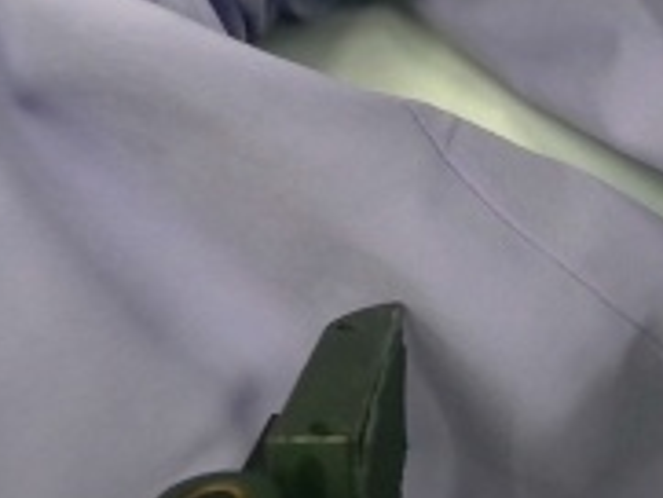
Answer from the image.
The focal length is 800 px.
Taking the surface at (360, 353) as the reference, the lilac cloth @ (71, 239) is farther away by 1 in.
The range from the camera to the surface at (108, 320) is 4 in.
The surface at (86, 272) is at a depth of 4 in.
